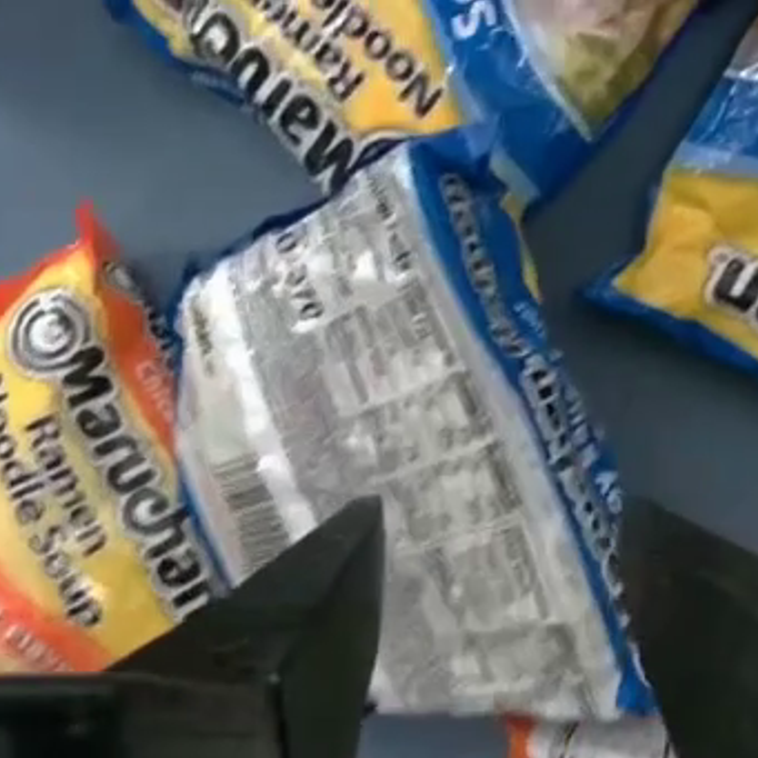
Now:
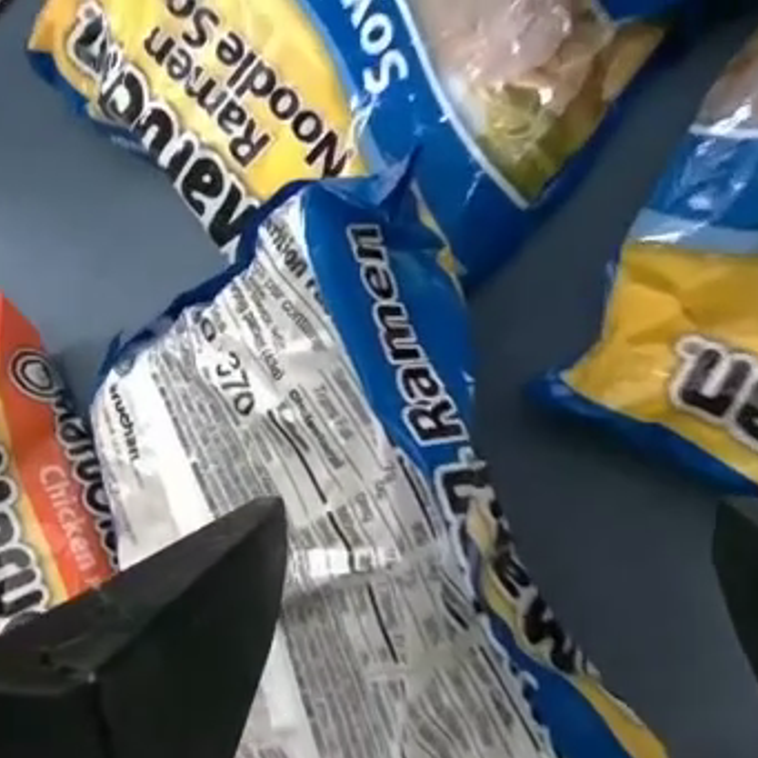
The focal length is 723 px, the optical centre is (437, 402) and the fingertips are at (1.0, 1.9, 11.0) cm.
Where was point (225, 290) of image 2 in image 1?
[310, 217]
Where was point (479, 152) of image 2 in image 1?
[554, 90]
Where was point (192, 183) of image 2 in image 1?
[289, 118]
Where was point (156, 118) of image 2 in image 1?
[253, 58]
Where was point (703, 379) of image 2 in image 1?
[731, 282]
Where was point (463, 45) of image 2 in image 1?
out of view
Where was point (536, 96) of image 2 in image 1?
[606, 43]
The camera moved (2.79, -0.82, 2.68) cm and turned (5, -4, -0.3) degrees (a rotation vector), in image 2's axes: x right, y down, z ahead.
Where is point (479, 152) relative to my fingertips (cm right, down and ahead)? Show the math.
Same point in image 1: (554, 90)
Lens distortion: small
Corrected for the turn = (554, 90) rotated by (-5, 4, 0.3) degrees = (603, 159)
Disparity in x = 603 - 479 = 124 px
Pixels from centre = 603 - 437 = 166 px
Depth = (focal length × move right - pixels from centre × move ahead) / disparity = (723 × 2.79 - 166 × 2.68) / 124 = (2017.17 - 444.88) / 124 = 1572.29 / 124 = 12.7 cm
Right of the camera = (x - centre x) × depth / focal length = (479 - 437) × 12.7 / 723 = 0.7 cm
Down from the camera = (y - centre y) × depth / focal length = (152 - 402) × 12.7 / 723 = -4.4 cm
From the fingertips = (right, down, depth) - fingertips = (0.7, -4.4, 12.7) - (1.0, 1.9, 11.0) = (-0.3, -6.3, 1.7) cm
Is that point where the fingertips would close? no
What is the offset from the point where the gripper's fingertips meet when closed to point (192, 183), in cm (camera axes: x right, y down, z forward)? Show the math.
Same point in image 1: (289, 118)
Lens distortion: small
Corrected for the turn = (289, 118) rotated by (-5, 4, 0.3) degrees = (346, 191)
Disparity in x = 346 - 192 = 154 px
Pixels from centre = 346 - 437 = -91 px
Depth = (focal length × move right - pixels from centre × move ahead) / disparity = (723 × 2.79 - (-91) × 2.68) / 154 = (2017.17 - (-243.88)) / 154 = 2261.05 / 154 = 14.7 cm
Right of the camera = (x - centre x) × depth / focal length = (192 - 437) × 14.7 / 723 = -5.0 cm
Down from the camera = (y - centre y) × depth / focal length = (183 - 402) × 14.7 / 723 = -4.5 cm
From the fingertips = (right, down, depth) - fingertips = (-5.0, -4.5, 14.7) - (1.0, 1.9, 11.0) = (-6.0, -6.4, 3.7) cm
Is that point where the fingertips would close? no
